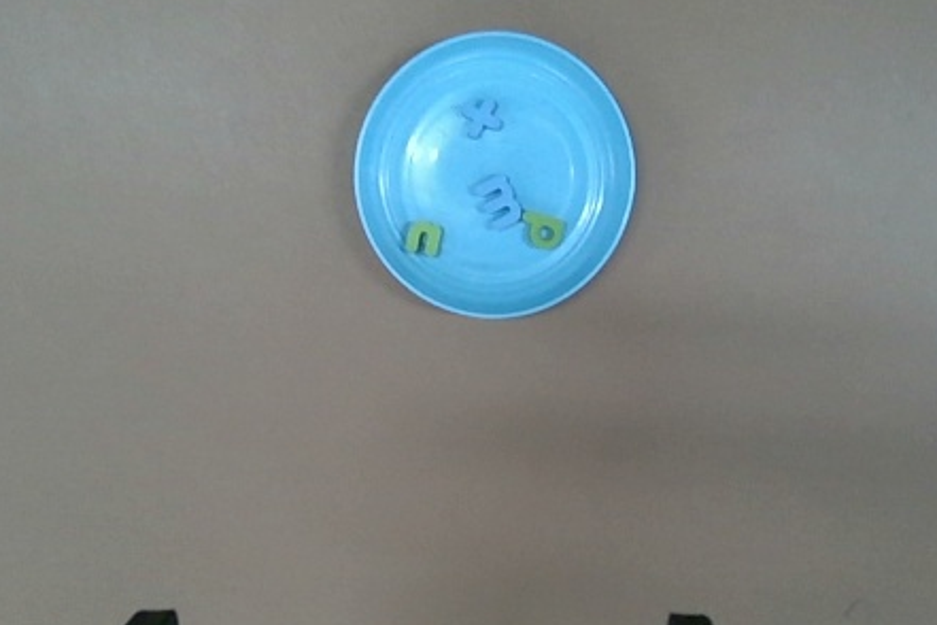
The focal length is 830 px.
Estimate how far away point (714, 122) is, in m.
0.610
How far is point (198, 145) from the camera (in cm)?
58.9
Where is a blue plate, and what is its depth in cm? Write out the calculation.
Location: (493, 160)
Edge pixels: (495, 32), (495, 317)
Span in the image = 317 − 32 = 285 px
True span ≈ 19.9 cm
Distance = focal length × true span / span in the image = 830 × 19.9 / 285 = 58.0 cm
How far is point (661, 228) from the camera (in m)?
0.623
